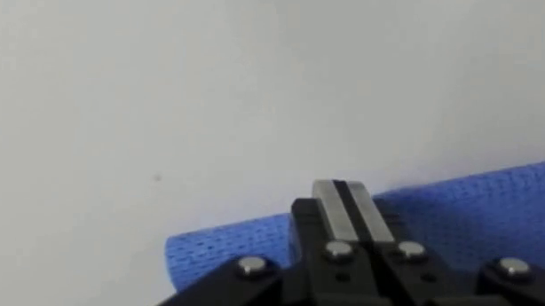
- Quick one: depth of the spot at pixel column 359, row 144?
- About 8.3 inches.
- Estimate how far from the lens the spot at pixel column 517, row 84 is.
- 7.9 inches or so.
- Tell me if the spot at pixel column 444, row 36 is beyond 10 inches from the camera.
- Nope.
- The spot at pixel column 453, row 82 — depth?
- I'd estimate 7.9 inches.
